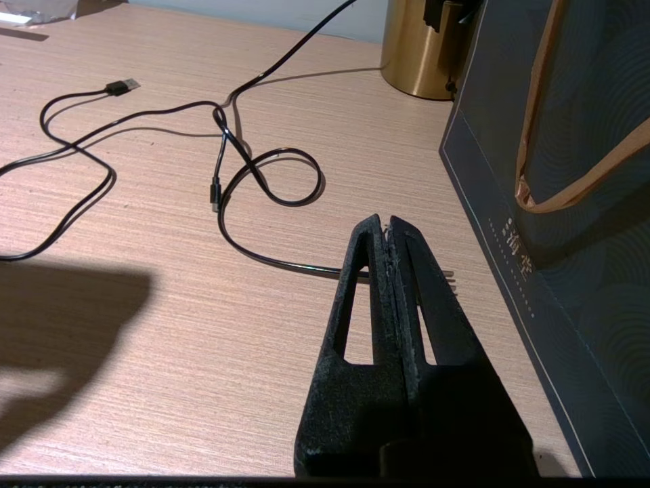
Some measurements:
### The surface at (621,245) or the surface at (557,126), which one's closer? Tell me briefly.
The surface at (621,245).

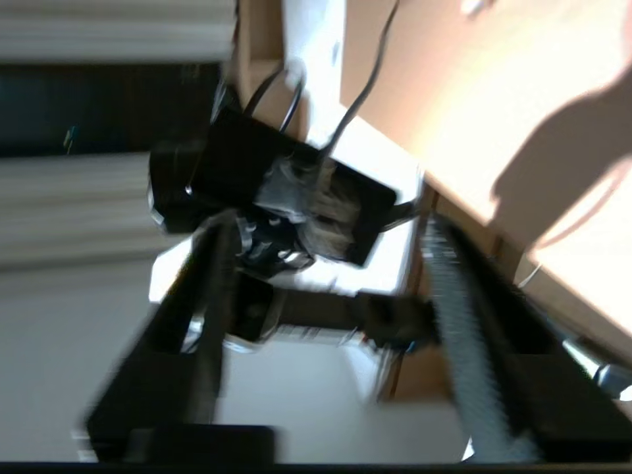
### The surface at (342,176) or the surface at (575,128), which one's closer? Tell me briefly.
The surface at (342,176).

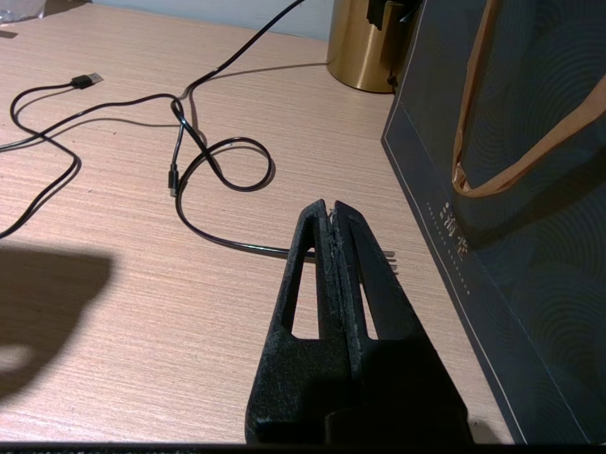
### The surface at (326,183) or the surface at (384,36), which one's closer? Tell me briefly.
The surface at (326,183).

